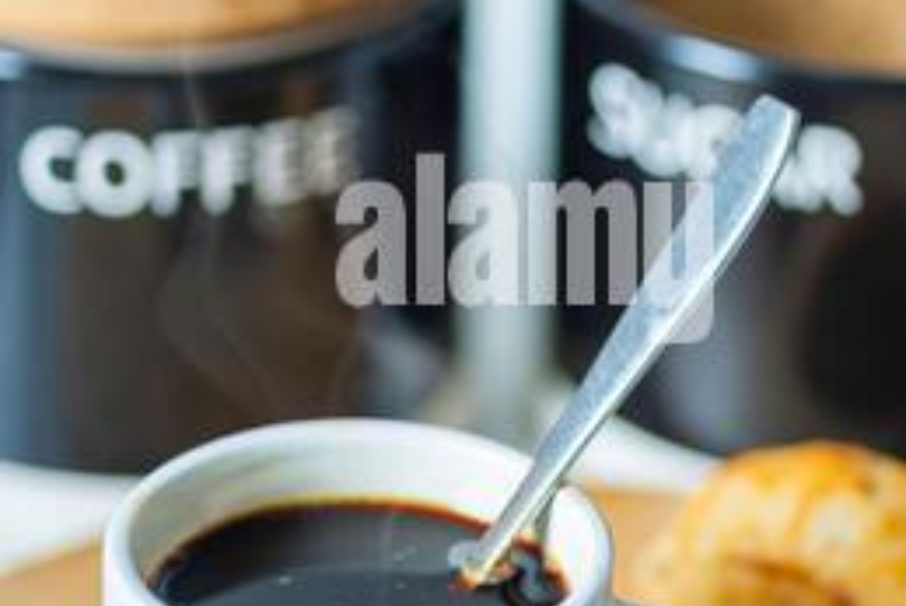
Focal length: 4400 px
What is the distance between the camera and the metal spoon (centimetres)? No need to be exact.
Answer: around 73 centimeters
